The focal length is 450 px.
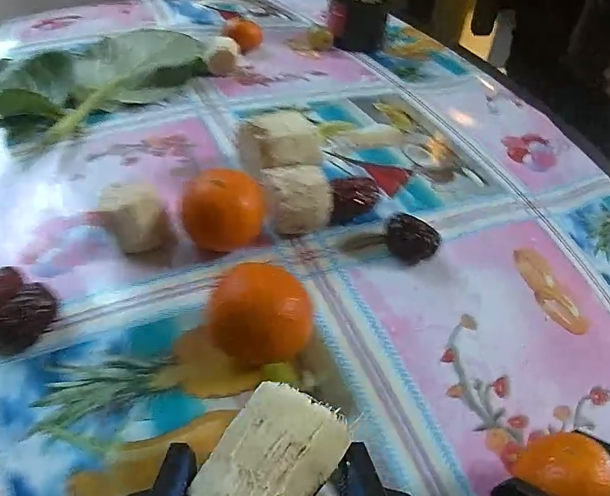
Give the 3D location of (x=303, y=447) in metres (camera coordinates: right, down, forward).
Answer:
(0.000, 0.047, 0.099)

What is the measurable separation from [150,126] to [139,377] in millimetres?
167

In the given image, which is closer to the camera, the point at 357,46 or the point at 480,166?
the point at 480,166

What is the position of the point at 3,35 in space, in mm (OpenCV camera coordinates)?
(-255, -208, 302)

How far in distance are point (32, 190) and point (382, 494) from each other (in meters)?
0.218

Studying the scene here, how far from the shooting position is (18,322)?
135mm

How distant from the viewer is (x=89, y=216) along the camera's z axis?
0.637ft

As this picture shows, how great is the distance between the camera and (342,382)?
0.493ft

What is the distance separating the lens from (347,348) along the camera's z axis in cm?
16.0

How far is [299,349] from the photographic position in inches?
5.69

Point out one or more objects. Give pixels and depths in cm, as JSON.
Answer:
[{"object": "tablecloth", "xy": [454, 298], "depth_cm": 18.3}]

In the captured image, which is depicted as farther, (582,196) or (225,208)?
(582,196)

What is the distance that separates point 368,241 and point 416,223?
0.078 ft

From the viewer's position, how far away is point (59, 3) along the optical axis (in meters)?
0.879

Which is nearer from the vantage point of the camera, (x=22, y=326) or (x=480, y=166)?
(x=22, y=326)

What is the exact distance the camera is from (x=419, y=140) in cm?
27.0

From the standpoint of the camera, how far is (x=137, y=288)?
16.8cm

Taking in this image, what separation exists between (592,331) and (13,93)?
34.7cm
